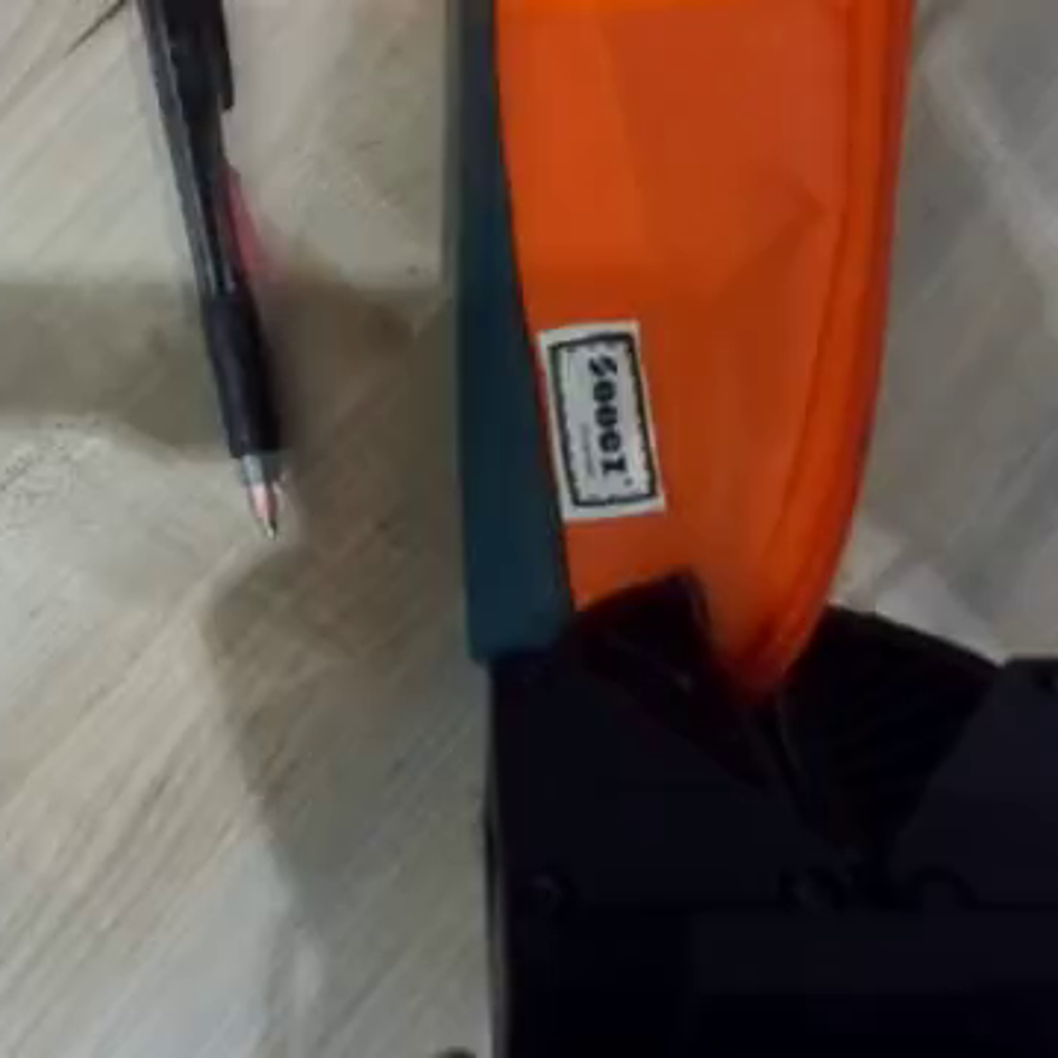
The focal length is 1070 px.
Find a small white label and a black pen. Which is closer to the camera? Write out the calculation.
Small white label: at (589, 368), depth: about 19.2 cm
Black pen: at (198, 57), depth: about 22.0 cm
Compare the depths: 19.2 < 22.0
Closer: small white label
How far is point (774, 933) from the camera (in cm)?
11.2
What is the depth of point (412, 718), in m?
0.243
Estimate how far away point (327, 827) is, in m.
0.239
